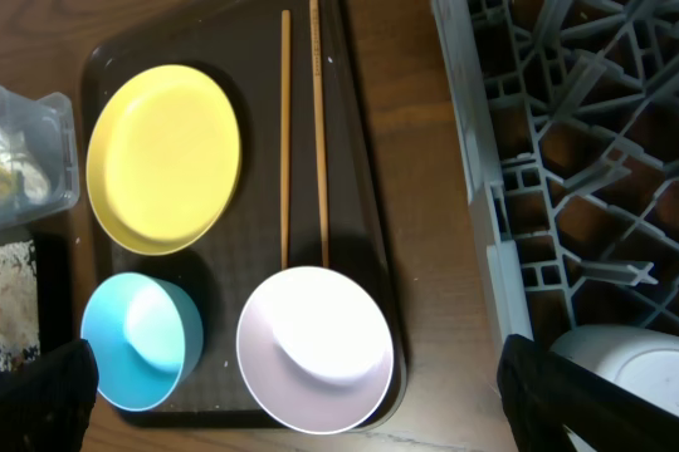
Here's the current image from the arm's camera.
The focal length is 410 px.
Question: What side-to-side motion aligns the claw with the light blue bowl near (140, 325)?
Answer: left 152 millimeters

Question: Along the approach axis only, how far from the fingertips to the light blue bowl?
Answer: 257 millimeters

